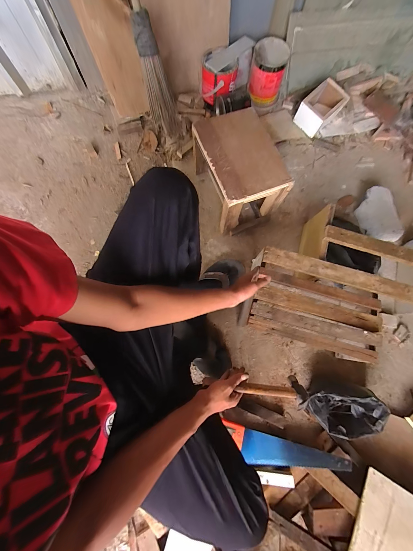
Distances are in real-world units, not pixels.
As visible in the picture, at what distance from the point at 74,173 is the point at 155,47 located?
0.56 m

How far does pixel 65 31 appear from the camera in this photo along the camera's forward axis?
0.85m

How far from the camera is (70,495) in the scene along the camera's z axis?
251 mm

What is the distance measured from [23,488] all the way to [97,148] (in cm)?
110.3

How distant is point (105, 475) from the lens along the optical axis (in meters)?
0.34

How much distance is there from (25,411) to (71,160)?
1066 millimetres

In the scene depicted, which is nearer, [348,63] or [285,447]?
[285,447]

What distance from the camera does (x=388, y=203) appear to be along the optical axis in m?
0.78

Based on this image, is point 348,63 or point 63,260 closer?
point 63,260

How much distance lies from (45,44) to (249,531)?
1.72 meters

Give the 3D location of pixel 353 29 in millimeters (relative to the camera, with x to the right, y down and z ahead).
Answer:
(641, -1070, 919)

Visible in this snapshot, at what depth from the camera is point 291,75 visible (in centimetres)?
97.1

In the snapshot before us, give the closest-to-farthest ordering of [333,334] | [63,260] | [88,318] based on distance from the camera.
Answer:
[63,260]
[88,318]
[333,334]

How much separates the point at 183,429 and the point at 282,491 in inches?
17.91

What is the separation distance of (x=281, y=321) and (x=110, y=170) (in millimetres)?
902

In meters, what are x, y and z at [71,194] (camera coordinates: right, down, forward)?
(-0.566, -0.342, 0.912)

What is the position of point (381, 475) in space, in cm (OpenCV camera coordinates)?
(49.0, 56.0, 61.1)

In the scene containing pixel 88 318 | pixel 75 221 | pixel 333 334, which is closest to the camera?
pixel 88 318

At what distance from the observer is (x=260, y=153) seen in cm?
67.9

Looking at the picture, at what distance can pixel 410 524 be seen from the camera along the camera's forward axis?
0.56 metres

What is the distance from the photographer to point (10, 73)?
944 mm

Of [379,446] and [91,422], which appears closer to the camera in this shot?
[91,422]

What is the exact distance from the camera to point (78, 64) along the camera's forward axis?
3.157 feet
